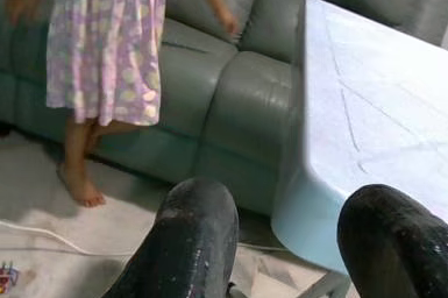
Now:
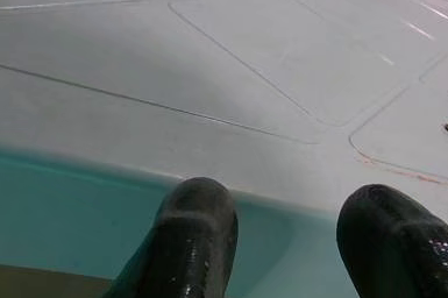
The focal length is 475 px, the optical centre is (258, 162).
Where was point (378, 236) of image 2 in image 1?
on the gripper
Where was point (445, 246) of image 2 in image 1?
on the gripper
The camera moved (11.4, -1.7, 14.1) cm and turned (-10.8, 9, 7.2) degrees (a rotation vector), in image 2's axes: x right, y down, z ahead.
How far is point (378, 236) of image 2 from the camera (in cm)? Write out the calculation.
Same point in image 1: it moves with the camera, so can't triangulate
Depth by eye ≈ 8.3 cm
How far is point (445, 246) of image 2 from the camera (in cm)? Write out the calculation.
Same point in image 1: it moves with the camera, so can't triangulate
Depth by eye ≈ 7.1 cm
